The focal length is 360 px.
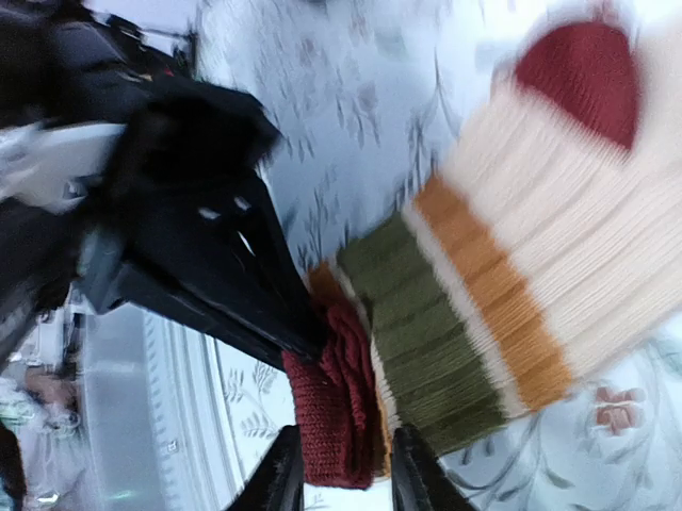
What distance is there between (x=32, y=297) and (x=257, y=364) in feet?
0.42

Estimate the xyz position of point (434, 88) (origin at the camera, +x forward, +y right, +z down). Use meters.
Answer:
(0.144, 0.040, -0.071)

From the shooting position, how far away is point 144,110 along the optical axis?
0.09 m

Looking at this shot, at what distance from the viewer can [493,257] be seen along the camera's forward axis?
4.19 inches

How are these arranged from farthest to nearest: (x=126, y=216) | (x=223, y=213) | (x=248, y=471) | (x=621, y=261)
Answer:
(x=248, y=471) → (x=223, y=213) → (x=126, y=216) → (x=621, y=261)

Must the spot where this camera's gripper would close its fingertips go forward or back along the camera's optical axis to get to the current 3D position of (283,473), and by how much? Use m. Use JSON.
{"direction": "back", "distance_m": 0.020}

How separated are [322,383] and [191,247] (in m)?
0.06

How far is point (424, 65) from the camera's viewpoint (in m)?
0.15

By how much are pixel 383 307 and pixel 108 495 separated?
21.90 inches

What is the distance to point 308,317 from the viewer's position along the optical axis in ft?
0.43

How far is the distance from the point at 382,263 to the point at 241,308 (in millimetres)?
53

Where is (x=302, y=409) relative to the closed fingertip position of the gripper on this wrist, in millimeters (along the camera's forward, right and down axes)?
(24, -15, 2)

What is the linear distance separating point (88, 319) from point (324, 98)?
623 millimetres

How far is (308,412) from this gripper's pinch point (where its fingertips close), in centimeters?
2.6

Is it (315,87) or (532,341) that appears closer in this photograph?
(532,341)

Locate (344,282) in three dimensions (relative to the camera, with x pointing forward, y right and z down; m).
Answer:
(0.143, 0.001, 0.012)

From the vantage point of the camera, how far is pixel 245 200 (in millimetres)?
141

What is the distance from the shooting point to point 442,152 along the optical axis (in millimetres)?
135

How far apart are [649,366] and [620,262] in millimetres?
31

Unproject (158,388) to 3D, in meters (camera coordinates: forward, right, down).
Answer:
(0.270, -0.158, 0.115)

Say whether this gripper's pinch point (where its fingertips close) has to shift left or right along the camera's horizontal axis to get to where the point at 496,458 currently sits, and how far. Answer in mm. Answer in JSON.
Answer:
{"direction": "right", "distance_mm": 48}

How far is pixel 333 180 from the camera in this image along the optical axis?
6.86 inches

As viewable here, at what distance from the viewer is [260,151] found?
142mm

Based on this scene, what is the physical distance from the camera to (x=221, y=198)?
0.13m

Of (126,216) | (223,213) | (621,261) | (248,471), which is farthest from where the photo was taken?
(248,471)

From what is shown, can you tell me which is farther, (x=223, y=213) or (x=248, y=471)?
(x=248, y=471)
